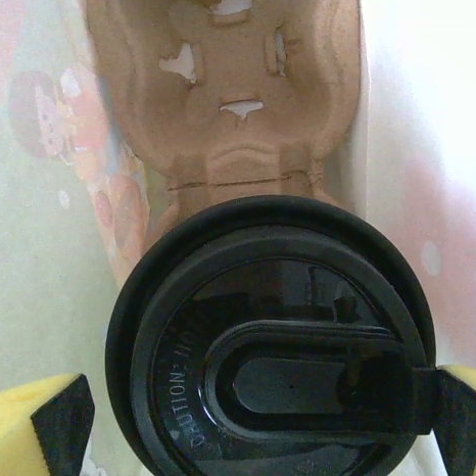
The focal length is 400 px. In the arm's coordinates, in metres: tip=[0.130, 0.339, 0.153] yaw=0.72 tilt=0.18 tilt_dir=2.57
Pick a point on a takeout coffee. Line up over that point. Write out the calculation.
Takeout coffee: pixel (271, 380)
Going straight down, the gripper lands at: (260, 384)
Offset right in the image ≈ 0.002 m
Offset up in the image ≈ 0.001 m
Image right, in the arm's axes = (cos(yaw), sin(yaw)) = (cos(0.72), sin(0.72)) = (0.752, 0.659)
Image up, in the arm's axes = (-sin(yaw), cos(yaw)) = (-0.659, 0.752)
Move = offset right · image right + offset up · image up = 0.002 · (0.752, 0.659) + 0.001 · (-0.659, 0.752) = (0.001, 0.002) m
New position = tip + move = (0.130, 0.339) + (0.001, 0.002) = (0.131, 0.341) m
Length of the move = √(0.001² + 0.002²) = 0.002 m
Lined up to begin with (within 0.02 m)? 0.002 < 0.02, so yes
